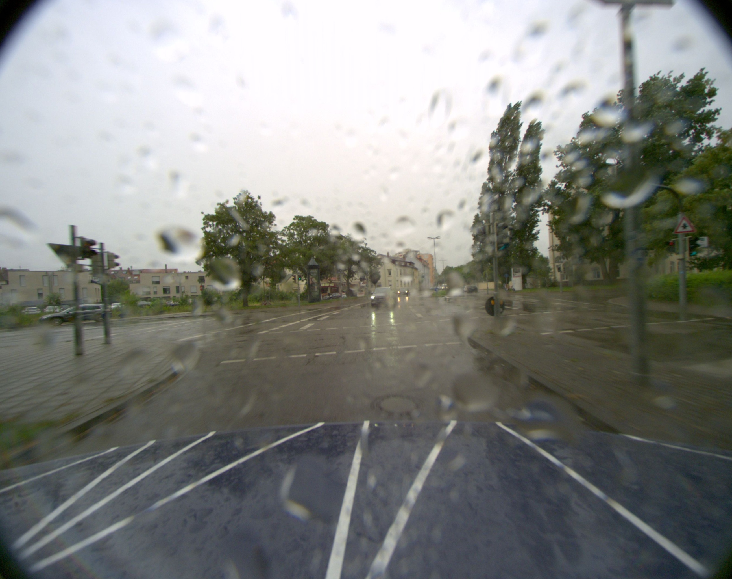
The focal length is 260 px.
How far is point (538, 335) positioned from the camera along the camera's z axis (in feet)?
24.3

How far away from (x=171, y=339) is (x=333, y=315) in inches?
318

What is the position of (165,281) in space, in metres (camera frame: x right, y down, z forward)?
(-58.23, -3.03, 74.12)

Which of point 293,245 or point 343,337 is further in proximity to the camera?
point 293,245

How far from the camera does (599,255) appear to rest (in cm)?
3479

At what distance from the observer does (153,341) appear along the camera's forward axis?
10.3 m

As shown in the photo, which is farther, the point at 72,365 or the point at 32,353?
the point at 32,353

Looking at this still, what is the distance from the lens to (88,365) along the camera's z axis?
6.39 meters

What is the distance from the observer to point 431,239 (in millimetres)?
38737

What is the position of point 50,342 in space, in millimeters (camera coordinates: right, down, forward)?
(-14047, 2232, 11395)

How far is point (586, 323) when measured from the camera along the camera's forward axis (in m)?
9.57

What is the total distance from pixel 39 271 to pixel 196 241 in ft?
207

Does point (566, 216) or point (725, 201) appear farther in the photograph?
point (566, 216)

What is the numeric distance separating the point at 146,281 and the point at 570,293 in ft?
311

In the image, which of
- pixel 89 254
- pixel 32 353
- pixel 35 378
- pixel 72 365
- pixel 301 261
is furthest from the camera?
pixel 301 261

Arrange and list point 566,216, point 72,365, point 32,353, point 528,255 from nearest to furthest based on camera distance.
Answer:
point 72,365 → point 32,353 → point 566,216 → point 528,255

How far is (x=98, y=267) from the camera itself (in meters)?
8.90

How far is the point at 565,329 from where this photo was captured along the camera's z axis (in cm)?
856

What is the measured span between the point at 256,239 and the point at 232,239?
2163mm

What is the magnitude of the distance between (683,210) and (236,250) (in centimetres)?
3457

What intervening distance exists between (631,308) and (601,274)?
57.0 m

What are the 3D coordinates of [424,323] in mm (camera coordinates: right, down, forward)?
(2541, 1369, 11439)

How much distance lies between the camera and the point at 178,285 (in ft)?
250
